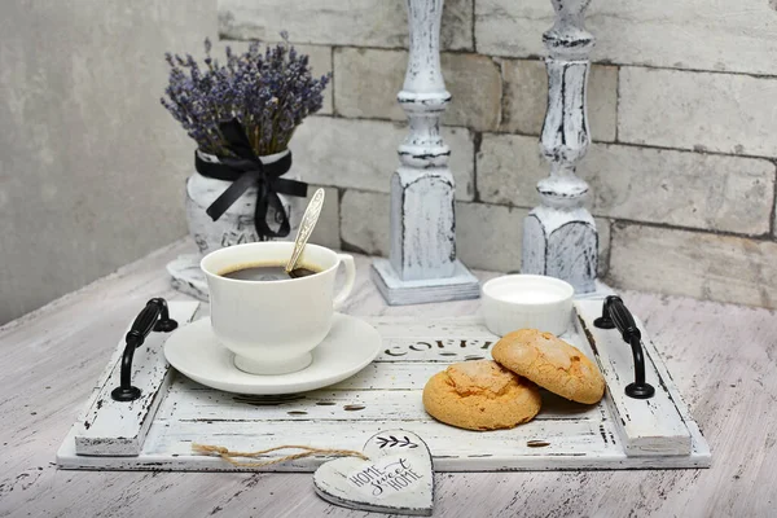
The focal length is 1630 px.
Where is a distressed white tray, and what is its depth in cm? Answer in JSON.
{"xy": [389, 409], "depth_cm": 115.1}
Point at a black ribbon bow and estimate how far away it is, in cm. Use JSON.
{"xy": [250, 176], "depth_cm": 137.7}
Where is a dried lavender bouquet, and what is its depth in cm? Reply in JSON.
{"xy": [244, 96], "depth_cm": 134.9}
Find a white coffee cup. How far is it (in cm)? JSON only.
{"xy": [273, 304], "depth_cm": 113.2}
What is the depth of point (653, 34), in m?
1.362
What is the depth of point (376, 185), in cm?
153.1
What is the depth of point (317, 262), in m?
1.186
